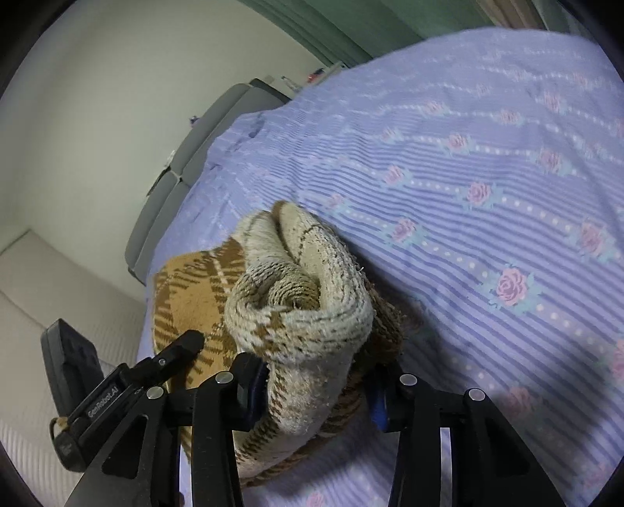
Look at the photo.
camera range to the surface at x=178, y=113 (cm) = 145.4
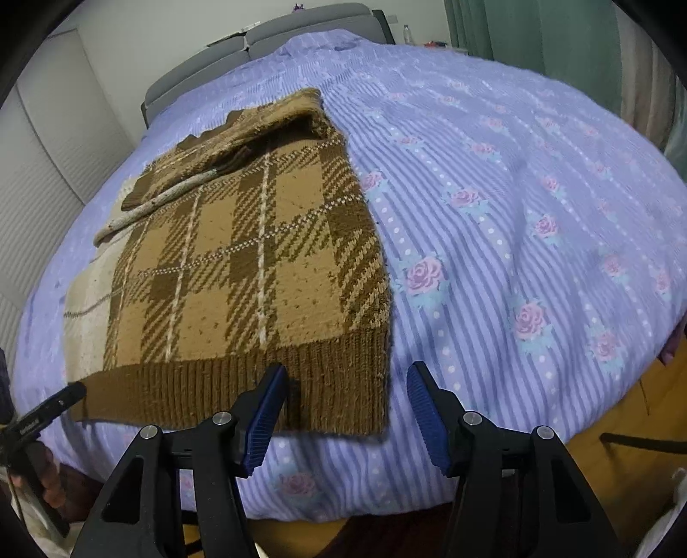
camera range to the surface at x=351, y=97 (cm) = 27.1
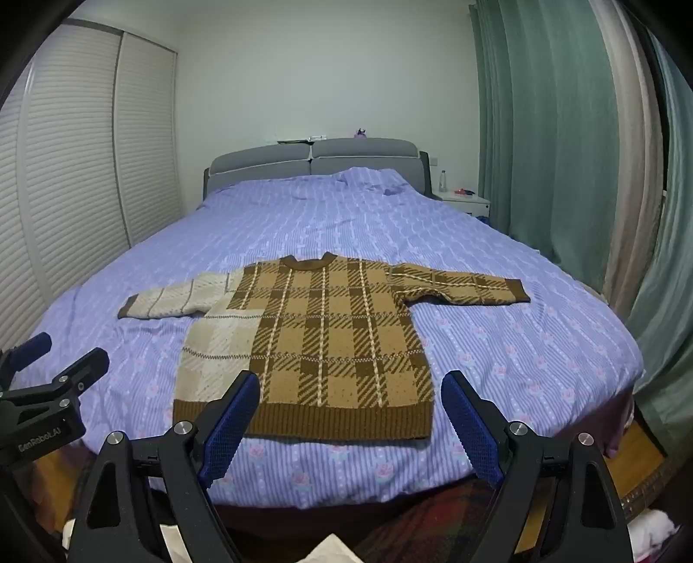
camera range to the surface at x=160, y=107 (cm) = 149.2
